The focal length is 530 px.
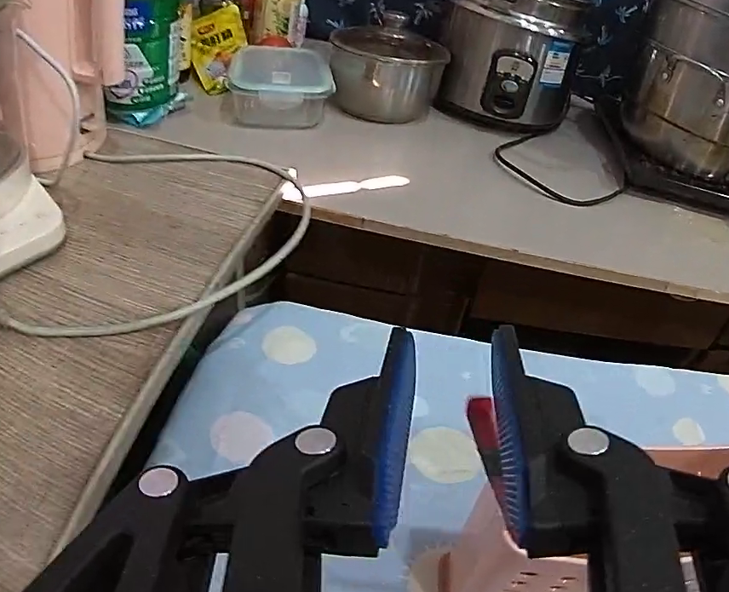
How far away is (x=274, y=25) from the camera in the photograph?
820 mm

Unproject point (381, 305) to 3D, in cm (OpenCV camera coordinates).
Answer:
(2.5, 1.4, 78.8)

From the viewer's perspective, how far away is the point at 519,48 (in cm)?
68.6

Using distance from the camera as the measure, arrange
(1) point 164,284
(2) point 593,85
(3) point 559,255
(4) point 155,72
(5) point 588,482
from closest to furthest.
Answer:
(5) point 588,482 → (1) point 164,284 → (3) point 559,255 → (4) point 155,72 → (2) point 593,85

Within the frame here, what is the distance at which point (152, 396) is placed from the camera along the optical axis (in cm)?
33.5

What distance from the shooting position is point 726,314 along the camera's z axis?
693 mm

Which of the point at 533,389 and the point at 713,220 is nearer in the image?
the point at 533,389

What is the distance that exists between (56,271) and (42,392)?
123mm

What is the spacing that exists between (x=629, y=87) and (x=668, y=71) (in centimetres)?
9.5

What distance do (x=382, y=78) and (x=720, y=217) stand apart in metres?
0.575

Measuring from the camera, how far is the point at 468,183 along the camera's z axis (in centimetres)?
64.7

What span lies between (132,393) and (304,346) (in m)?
0.176

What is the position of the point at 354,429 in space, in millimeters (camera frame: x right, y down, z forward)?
(-2, 24, 92)

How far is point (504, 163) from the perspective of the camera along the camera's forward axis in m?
0.689

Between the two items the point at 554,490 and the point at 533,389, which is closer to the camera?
the point at 554,490

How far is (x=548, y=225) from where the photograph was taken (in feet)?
1.948

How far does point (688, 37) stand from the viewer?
1.858ft

